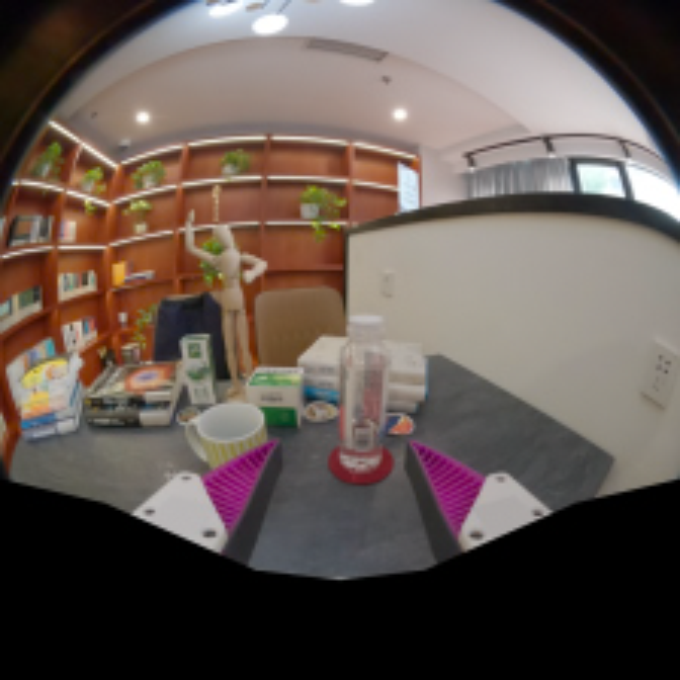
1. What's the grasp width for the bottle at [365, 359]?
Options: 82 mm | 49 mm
49 mm
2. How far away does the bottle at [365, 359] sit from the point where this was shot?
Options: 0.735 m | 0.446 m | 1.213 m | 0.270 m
0.270 m
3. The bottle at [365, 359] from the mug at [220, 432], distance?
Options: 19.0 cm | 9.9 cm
19.0 cm
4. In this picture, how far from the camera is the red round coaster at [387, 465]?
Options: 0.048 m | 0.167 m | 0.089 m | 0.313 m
0.313 m
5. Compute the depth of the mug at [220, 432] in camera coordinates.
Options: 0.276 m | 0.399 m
0.276 m
